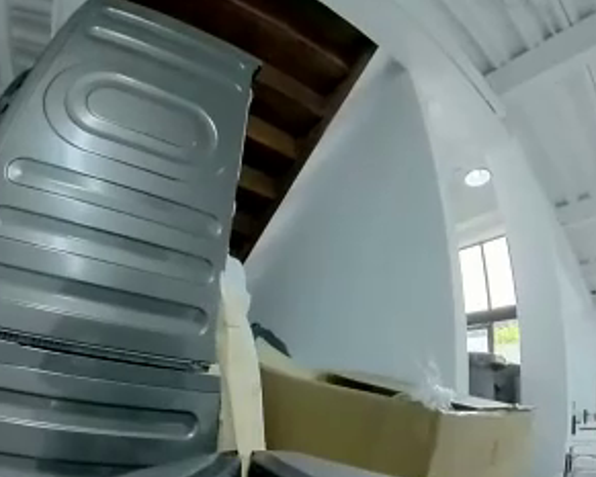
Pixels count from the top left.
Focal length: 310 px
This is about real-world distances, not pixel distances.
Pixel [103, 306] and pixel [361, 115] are 1.7 m apart.
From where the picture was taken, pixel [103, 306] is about 0.4 m away.
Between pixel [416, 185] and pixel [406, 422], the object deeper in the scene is pixel [416, 185].
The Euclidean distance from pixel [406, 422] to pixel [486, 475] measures 0.3 m.
